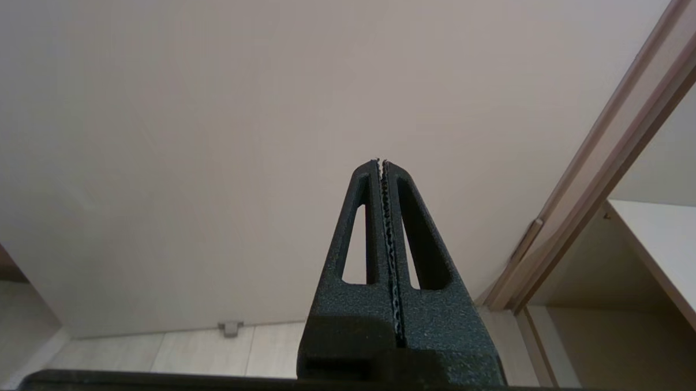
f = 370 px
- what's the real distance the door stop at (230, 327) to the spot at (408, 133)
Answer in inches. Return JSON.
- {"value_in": 22.0}
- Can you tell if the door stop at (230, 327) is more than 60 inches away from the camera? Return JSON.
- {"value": false}
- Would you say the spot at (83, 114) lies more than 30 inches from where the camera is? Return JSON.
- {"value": false}
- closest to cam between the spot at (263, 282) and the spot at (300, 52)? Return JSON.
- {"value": "spot at (300, 52)"}
